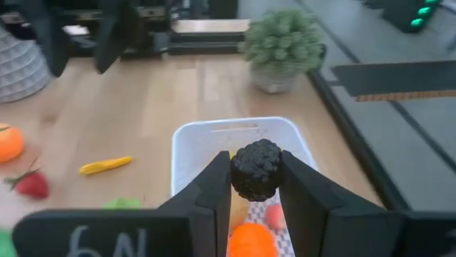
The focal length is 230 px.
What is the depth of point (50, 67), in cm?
22.0
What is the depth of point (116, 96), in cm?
43.8
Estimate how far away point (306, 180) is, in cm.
7.6
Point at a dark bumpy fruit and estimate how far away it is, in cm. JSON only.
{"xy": [255, 160], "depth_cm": 9.8}
